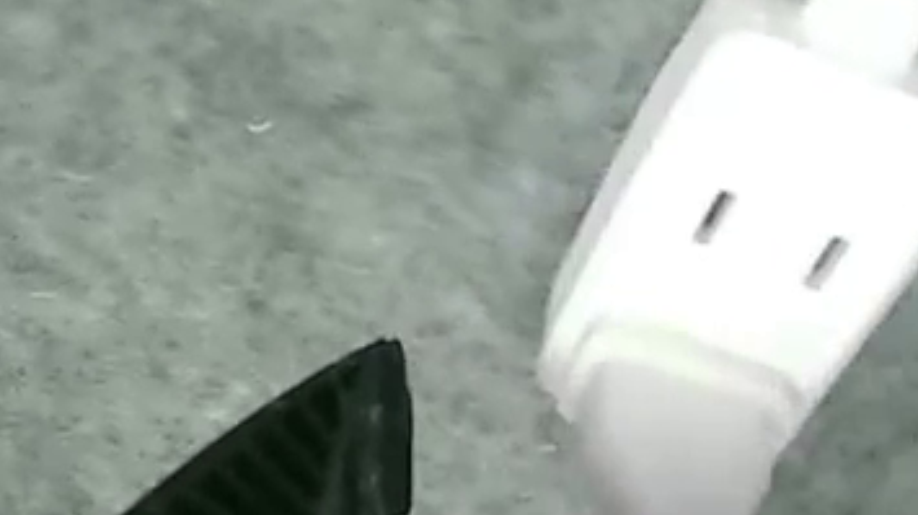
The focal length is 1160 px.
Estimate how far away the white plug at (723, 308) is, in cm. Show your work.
True size: about 3.0 cm
Edge pixels: (581, 229), (838, 372)
Size in the image = sqrt((838 - 581)^2 + (372 - 229)^2) = 294 px
Depth = focal length * true size / size in the image = 1160 * 3.0 / 294 = 11.8 cm
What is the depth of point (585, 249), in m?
0.125
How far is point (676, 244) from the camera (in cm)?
11.5
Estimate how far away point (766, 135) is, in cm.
10.9
